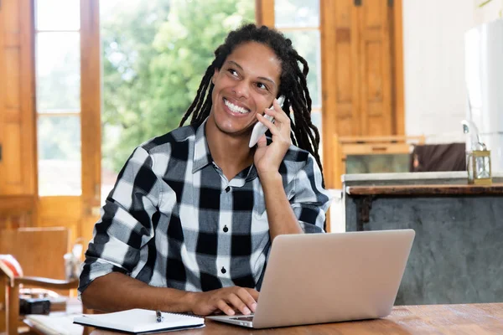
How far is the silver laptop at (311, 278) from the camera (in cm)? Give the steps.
Endpoints: (208, 317), (391, 309)
Physical span ≈ 30.8 cm
Apparent span = √((391 - 208)² + (317 - 309)²) = 183 px
Focal length ≈ 780 px
Depth = focal length × physical span / apparent span = 780 × 30.8 / 183 = 131.3 cm
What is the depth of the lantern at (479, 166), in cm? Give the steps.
Endpoints: (477, 142), (480, 184)
Physical span ≈ 18.1 cm
Apparent span = √((480 - 477)² + (184 - 142)²) = 42 px
Depth = focal length × physical span / apparent span = 780 × 18.1 / 42 = 336.1 cm
